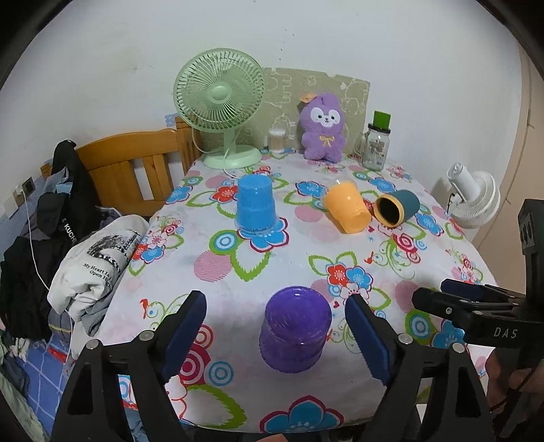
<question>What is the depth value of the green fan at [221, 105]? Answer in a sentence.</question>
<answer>The camera is 0.392 m from the green fan at [221, 105].</answer>
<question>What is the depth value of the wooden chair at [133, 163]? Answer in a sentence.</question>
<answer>The camera is 0.649 m from the wooden chair at [133, 163].</answer>
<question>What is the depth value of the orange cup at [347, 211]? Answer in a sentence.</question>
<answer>The camera is 0.324 m from the orange cup at [347, 211].</answer>
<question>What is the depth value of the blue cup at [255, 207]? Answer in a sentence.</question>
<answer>The camera is 0.318 m from the blue cup at [255, 207].</answer>
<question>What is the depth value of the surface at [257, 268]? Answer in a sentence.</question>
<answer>The camera is 0.290 m from the surface at [257, 268].</answer>
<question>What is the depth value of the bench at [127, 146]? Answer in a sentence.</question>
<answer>The camera is 0.576 m from the bench at [127, 146].</answer>
